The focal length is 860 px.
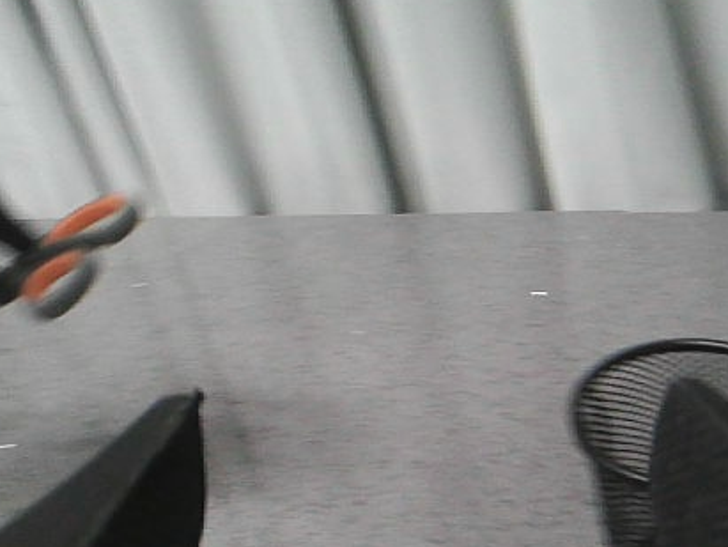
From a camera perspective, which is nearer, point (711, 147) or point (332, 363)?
point (332, 363)

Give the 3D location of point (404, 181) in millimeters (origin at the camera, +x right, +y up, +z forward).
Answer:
(38, 85, 800)

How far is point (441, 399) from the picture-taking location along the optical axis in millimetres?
528

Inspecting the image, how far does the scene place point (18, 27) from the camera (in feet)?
2.97

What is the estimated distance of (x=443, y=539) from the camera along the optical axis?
0.43 meters

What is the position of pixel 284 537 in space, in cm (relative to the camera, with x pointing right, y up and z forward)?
(-4.0, -13.3, 45.6)

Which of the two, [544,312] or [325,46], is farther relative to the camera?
[325,46]

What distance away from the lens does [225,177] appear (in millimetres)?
876

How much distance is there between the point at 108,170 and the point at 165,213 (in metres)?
0.08

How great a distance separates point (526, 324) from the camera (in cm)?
58.0

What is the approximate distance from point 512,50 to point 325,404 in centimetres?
33.6

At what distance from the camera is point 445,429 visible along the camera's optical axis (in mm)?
501

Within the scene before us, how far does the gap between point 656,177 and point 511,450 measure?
301 millimetres

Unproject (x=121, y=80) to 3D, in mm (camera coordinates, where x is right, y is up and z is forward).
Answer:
(-234, 187, 853)

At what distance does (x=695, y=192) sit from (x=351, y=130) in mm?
300

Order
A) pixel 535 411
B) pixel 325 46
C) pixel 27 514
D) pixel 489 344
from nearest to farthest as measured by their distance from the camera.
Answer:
1. pixel 27 514
2. pixel 535 411
3. pixel 489 344
4. pixel 325 46

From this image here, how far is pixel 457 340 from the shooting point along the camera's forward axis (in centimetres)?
58.3

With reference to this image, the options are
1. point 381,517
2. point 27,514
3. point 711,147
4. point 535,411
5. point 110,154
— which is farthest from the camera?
point 110,154

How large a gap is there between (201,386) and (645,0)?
0.42m

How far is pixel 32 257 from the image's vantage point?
44.6 centimetres

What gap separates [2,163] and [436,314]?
2.062 feet

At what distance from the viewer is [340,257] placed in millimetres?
747

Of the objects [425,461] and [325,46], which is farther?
[325,46]
